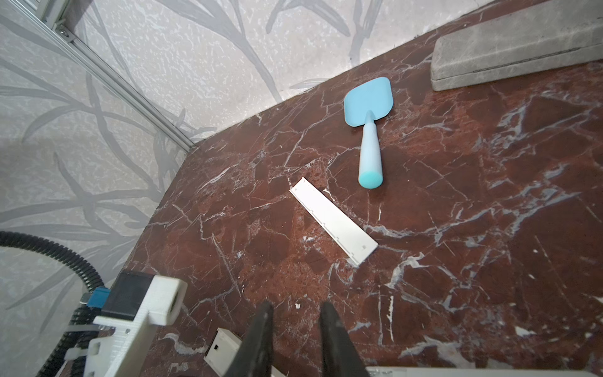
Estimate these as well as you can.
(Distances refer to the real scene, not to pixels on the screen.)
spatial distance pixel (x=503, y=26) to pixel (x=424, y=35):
148 mm
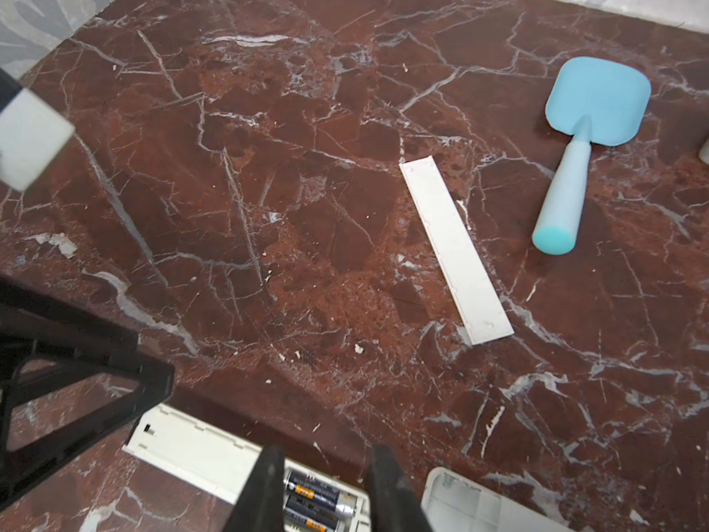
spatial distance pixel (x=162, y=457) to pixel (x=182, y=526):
42 mm
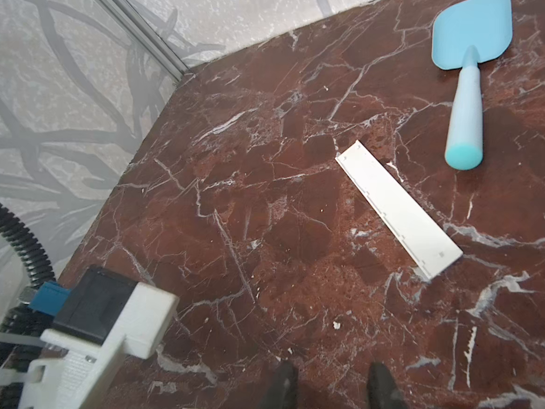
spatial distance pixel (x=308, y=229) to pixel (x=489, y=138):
170 mm
